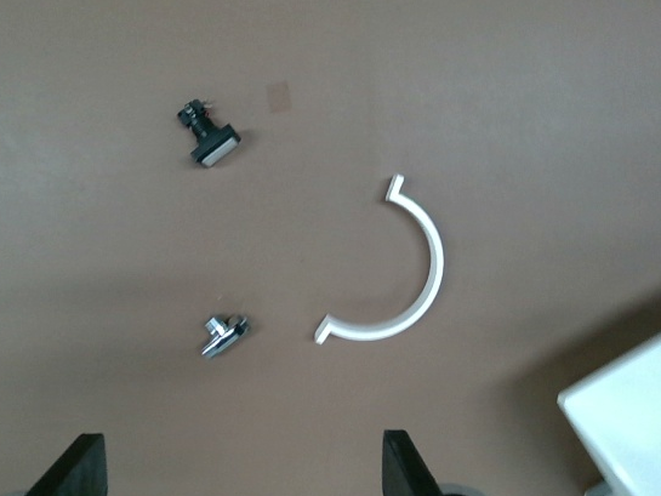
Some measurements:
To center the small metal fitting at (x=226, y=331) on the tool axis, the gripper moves 4.5 cm left and 4.0 cm down.
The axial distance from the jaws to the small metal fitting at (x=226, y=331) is 34.3 cm.
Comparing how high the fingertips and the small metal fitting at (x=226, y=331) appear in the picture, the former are lower.
